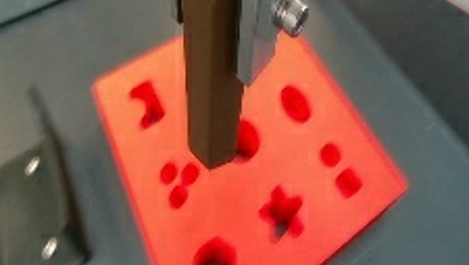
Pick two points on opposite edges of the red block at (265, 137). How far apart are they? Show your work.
Physical span ≈ 23.1 cm
Opposite edges: (142, 228), (337, 85)
Span in pixels = √((337 - 142)² + (228 - 85)²) = 242 px
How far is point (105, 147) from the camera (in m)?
0.37
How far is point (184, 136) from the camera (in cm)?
32.4
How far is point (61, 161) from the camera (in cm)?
33.3
